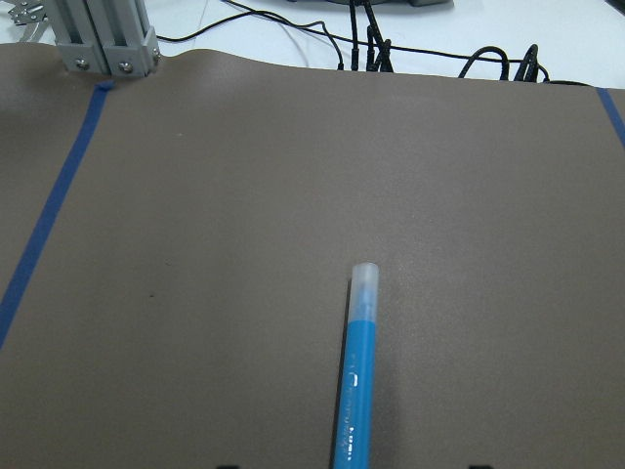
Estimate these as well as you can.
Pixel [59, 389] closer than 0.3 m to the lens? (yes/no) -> yes
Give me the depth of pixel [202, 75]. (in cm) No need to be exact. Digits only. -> 36
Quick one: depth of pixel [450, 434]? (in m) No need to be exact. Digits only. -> 0.22
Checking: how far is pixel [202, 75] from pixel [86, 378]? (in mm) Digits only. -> 241
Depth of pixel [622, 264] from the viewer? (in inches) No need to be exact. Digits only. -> 11
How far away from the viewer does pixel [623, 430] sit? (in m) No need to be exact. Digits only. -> 0.22
